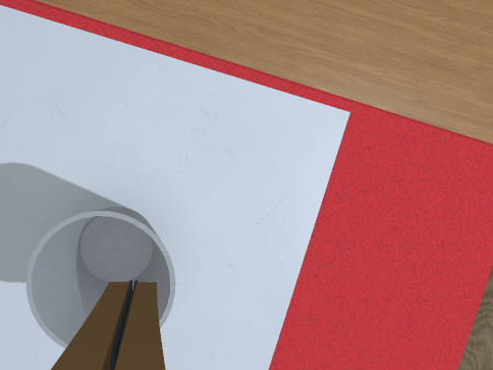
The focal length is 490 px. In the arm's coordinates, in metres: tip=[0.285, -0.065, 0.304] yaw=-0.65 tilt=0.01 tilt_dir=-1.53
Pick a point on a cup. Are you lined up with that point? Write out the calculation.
Cup: at (91, 264)
Where the gripper would land: (154, 193)
Offset right in the picture ≈ -0.046 m
Offset up in the picture ≈ -0.052 m
Picture right, in the arm's axes = (cos(yaw), sin(yaw)) = (cos(-0.65), sin(-0.65)) = (0.796, -0.605)
Picture up, in the arm's axes = (-sin(yaw), cos(yaw)) = (0.605, 0.796)
Move = offset right × picture right + offset up × picture up = -0.046 × (0.796, -0.605) + (-0.052) × (0.605, 0.796) = (-0.068, -0.014) m
New position = tip + move = (0.285, -0.065) + (-0.068, -0.014) = (0.217, -0.079) m
Length of the move = √((-0.068)² + (-0.014)²) = 0.069 m
Lined up (within 0.02 m)? 0.069 ≥ 0.02, so no
